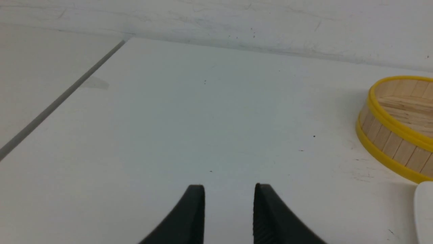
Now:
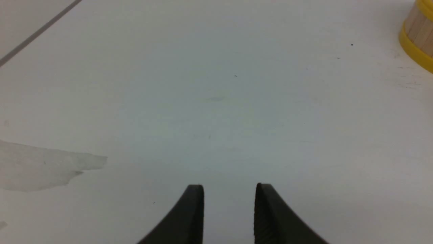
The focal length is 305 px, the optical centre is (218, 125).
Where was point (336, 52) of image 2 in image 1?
[300, 143]
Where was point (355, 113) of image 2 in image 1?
[315, 209]
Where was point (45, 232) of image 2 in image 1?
out of view
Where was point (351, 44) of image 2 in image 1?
[314, 135]
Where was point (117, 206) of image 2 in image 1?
out of view
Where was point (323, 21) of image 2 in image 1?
[290, 111]
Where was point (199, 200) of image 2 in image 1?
on the gripper
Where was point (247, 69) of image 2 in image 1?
[221, 163]
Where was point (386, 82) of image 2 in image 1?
[343, 175]
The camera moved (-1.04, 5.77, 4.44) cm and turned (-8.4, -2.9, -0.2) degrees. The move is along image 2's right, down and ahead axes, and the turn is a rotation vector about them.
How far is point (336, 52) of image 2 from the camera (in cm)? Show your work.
Match in image 1: (300, 143)
Lens distortion: small
Corrected for the turn = (300, 143) rotated by (8.4, 2.9, 0.2) degrees = (317, 98)
Disparity in y = 98 - 52 = 46 px
Pixels from centre = 98 - 125 = -27 px
Depth = (focal length · move down - pixels from centre · move ahead) / disparity = (305 · 5.77 - (-27) · 4.44) / 46 = (1759.85 - (-119.88)) / 46 = 1879.73 / 46 = 40.9 cm
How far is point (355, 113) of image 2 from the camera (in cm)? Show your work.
Match in image 1: (315, 209)
Lens distortion: small
Corrected for the turn = (315, 209) rotated by (8.4, 2.9, 0.2) degrees = (329, 164)
Disparity in y = 164 - 113 = 51 px
Pixels from centre = 164 - 125 = 39 px
Depth = (focal length · move down - pixels from centre · move ahead) / disparity = (305 · 5.77 - 39 · 4.44) / 51 = (1759.85 - 173.16) / 51 = 1586.69 / 51 = 31.1 cm
